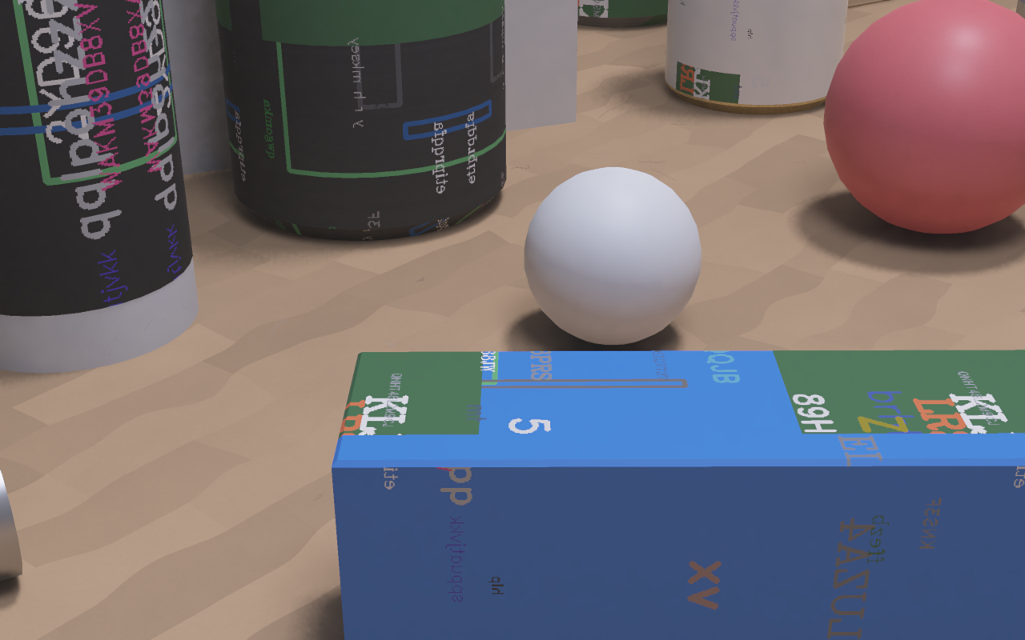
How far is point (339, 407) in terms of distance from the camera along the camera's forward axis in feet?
1.016

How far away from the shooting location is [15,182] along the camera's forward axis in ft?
0.998

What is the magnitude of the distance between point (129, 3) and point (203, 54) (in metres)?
0.133

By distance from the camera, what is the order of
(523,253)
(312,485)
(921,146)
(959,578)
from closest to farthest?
(959,578) → (312,485) → (921,146) → (523,253)

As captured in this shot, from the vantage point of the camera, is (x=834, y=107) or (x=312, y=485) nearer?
(x=312, y=485)

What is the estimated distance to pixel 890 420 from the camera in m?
0.209

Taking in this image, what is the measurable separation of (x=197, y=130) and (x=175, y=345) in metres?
0.127

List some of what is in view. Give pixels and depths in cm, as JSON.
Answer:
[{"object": "ball", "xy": [933, 116], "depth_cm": 35.9}]

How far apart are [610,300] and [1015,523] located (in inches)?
5.00

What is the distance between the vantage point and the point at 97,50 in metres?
0.300

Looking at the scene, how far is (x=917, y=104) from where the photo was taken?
360mm

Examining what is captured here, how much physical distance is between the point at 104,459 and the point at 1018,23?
259 mm

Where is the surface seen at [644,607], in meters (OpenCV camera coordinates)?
(0.020, 0.044, 0.210)

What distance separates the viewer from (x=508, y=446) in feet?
0.665

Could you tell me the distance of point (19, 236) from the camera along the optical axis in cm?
31.0

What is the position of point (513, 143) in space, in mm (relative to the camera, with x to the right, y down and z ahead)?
(0, -61, 474)

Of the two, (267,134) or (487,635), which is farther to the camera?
(267,134)

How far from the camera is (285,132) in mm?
381
